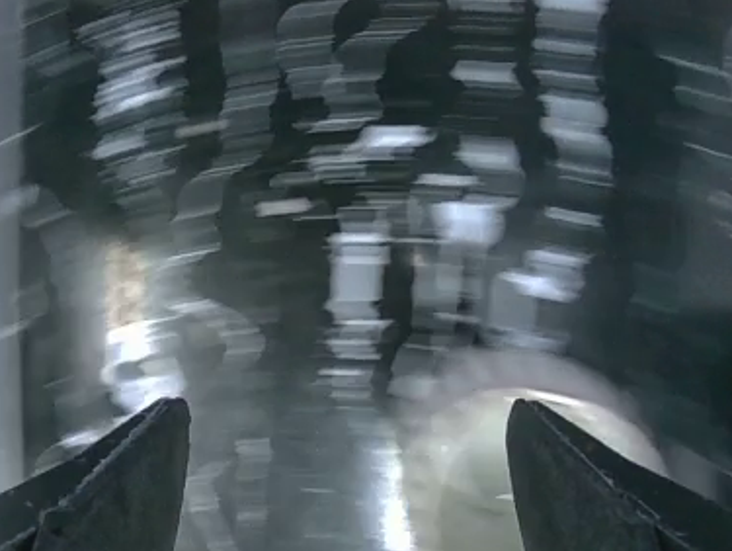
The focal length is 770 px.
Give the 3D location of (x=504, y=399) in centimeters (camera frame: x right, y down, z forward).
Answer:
(4.8, 4.3, 26.5)

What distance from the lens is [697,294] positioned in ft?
1.107

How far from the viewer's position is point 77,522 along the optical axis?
3.51 inches

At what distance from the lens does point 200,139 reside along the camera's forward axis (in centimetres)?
33.8

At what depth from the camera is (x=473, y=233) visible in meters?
0.338

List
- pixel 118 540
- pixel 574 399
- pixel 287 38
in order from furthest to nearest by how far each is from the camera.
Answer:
pixel 287 38 > pixel 574 399 > pixel 118 540

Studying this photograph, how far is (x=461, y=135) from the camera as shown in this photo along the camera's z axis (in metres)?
0.336

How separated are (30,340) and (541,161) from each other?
0.242 meters

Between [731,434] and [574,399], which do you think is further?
[731,434]

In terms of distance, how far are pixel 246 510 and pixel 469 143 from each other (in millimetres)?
193

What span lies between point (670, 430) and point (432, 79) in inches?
7.42

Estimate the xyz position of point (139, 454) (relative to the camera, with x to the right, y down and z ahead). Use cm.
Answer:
(-3.5, 2.7, 11.5)

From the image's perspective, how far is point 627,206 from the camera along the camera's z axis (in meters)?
0.336

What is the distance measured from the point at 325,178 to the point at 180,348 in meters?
0.100

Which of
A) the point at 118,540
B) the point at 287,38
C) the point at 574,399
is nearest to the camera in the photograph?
the point at 118,540

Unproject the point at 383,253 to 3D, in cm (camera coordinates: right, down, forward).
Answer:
(0.8, -1.0, 33.9)

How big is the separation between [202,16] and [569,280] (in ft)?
0.645

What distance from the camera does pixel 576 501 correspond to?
0.103 metres

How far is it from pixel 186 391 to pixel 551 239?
0.177m

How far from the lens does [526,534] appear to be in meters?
0.135

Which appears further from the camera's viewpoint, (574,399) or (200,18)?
(200,18)

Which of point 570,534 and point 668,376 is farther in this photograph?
point 668,376

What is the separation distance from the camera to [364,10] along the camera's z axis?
0.334 meters
